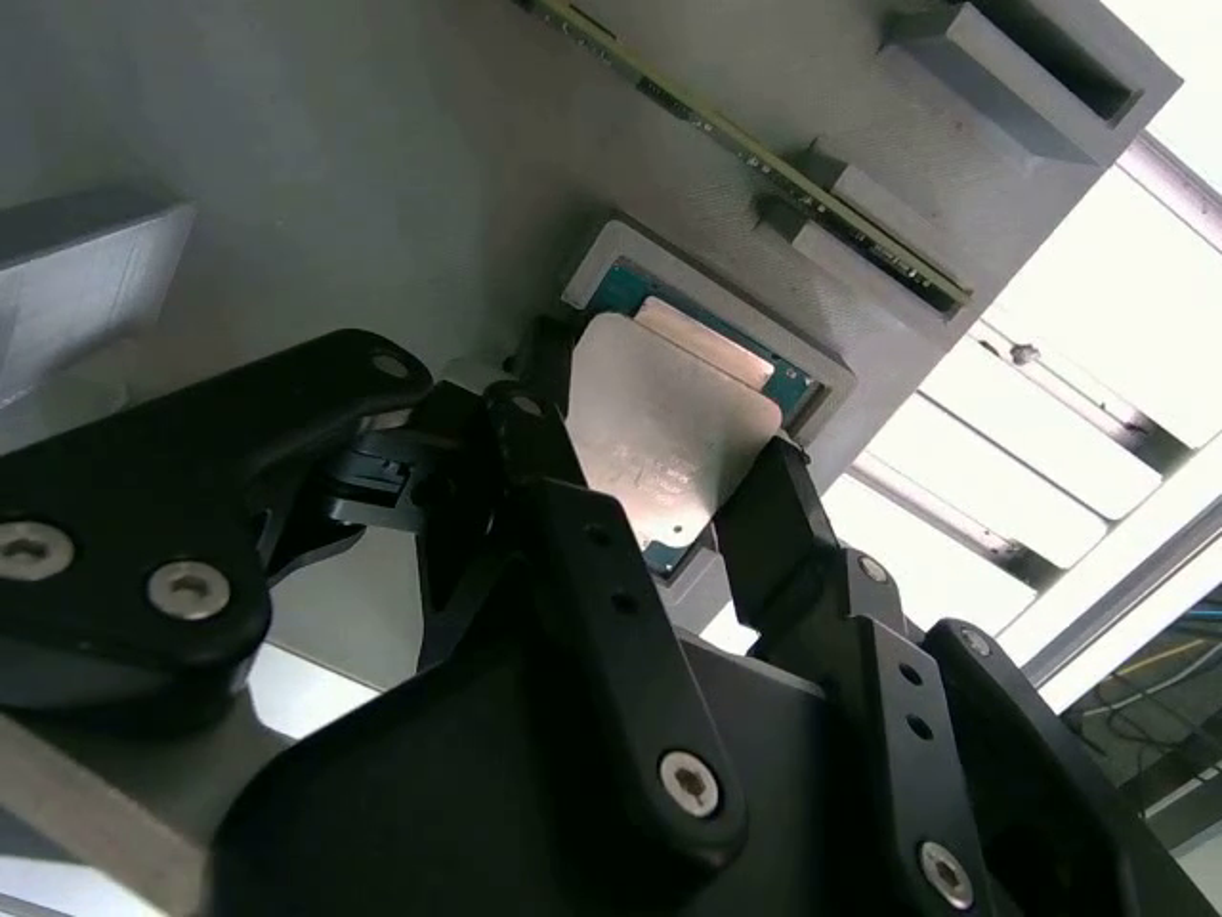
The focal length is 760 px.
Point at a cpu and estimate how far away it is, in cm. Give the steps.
Location: (671, 419)
Opposite edges: (572, 366), (730, 492)
Apparent size = √((730 − 572)² + (492 − 366)²) = 202 px
True size ≈ 4.1 cm
Distance = focal length × true size ÷ apparent size = 760 × 4.1 ÷ 202 = 15.4 cm
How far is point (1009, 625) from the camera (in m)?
0.197
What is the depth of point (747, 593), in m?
0.136
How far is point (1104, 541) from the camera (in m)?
0.185
